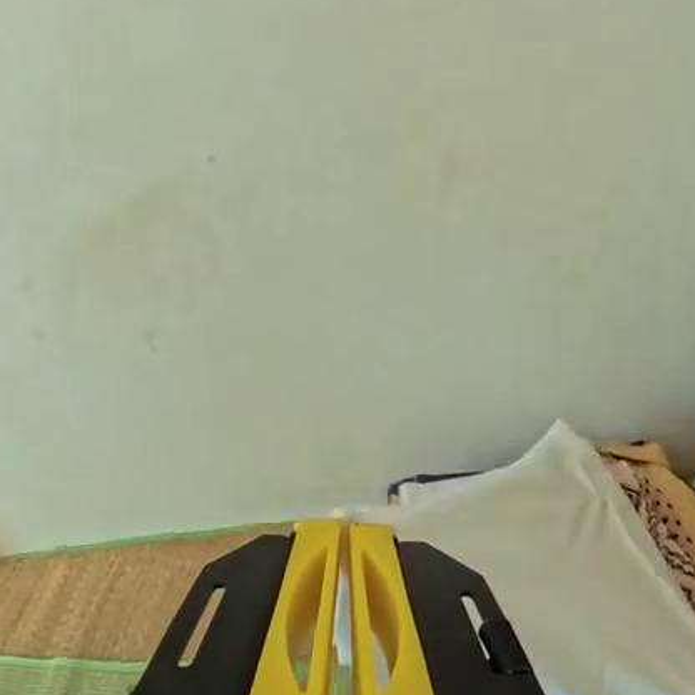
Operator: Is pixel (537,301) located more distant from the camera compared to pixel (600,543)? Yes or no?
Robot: Yes
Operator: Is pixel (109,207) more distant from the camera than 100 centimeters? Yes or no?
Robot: No
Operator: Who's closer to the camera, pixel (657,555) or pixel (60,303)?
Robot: Should be pixel (657,555).
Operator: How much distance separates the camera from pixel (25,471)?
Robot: That's 77.4 centimeters.
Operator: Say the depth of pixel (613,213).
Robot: The camera is 54.1 centimeters from pixel (613,213).
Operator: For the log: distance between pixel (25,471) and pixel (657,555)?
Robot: Somewhere around 103.2 centimeters.
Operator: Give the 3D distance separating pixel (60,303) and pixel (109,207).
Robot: That's roughly 17.2 centimeters.
